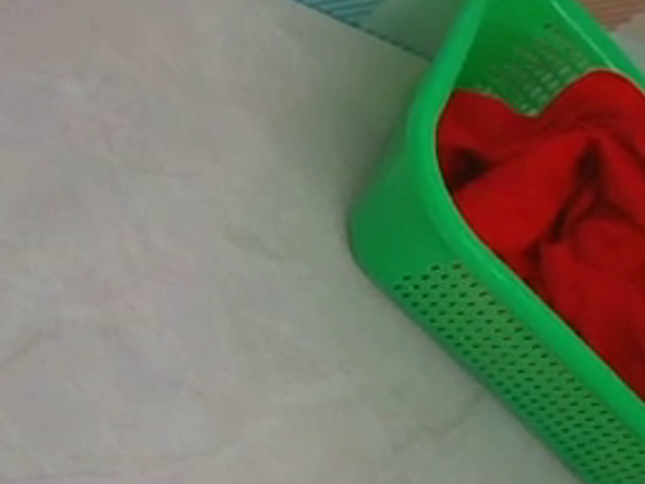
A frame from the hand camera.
(1) Locate the basket and estimate the distance from the camera (cm). Not visible? Then just say missing.
Solution: <495, 321>, 52.5 centimeters
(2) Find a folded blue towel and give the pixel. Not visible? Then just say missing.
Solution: missing
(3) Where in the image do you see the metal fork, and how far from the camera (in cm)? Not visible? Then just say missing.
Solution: missing
